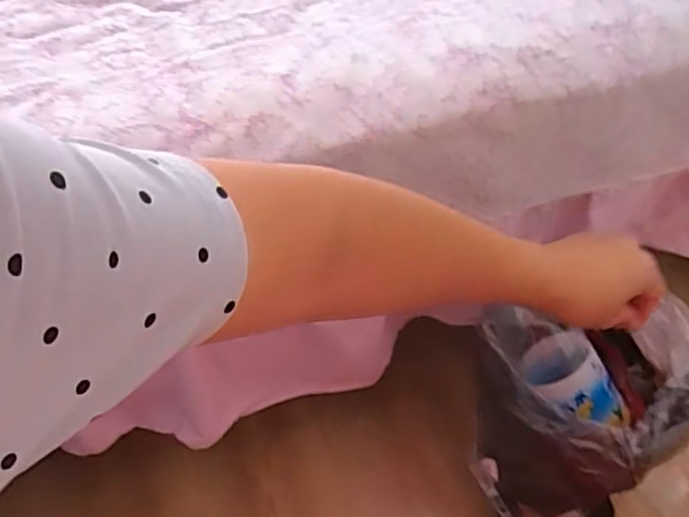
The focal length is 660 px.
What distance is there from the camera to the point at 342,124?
453 millimetres

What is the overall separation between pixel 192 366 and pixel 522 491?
1.047 feet

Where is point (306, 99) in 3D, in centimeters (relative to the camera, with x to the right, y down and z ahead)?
(-2.7, -10.9, 45.8)

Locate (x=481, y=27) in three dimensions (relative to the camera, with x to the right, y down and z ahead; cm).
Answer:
(10.2, -17.2, 50.4)

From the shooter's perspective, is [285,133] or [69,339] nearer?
[69,339]

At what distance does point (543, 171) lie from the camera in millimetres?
519

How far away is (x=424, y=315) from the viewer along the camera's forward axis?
2.404 ft

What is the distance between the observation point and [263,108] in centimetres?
45.2

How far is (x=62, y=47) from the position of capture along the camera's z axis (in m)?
0.526

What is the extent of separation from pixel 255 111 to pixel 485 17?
0.200 m

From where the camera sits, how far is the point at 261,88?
463 mm

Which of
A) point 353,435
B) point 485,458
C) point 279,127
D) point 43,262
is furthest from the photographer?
point 353,435

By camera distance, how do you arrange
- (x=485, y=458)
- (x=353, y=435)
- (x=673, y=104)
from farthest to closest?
(x=353, y=435)
(x=485, y=458)
(x=673, y=104)

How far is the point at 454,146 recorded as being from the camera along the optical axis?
1.568 feet

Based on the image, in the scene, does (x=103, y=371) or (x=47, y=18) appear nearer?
(x=103, y=371)

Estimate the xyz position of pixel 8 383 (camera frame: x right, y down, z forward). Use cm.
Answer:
(-10.0, 3.7, 19.3)

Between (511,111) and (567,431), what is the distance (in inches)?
10.16

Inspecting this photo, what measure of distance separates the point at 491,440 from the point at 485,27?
13.61 inches

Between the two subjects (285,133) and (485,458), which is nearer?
(285,133)

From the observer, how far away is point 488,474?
0.602 meters

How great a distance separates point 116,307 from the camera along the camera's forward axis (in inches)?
8.48

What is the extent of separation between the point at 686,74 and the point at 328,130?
272 millimetres

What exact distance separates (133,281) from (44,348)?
0.116 feet
